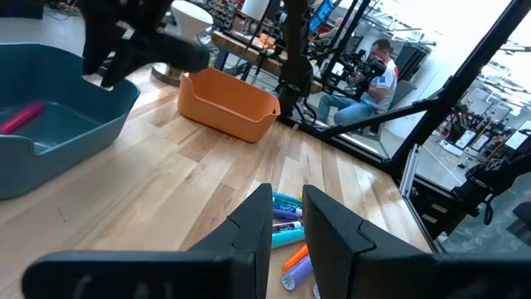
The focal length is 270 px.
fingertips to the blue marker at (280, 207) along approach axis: 24.9 cm.
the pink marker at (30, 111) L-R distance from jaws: Left by 30.7 cm.
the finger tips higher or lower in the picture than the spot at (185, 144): Lower.
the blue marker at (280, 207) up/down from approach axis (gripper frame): Down by 15.6 cm.
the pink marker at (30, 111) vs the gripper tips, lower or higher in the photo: Higher.
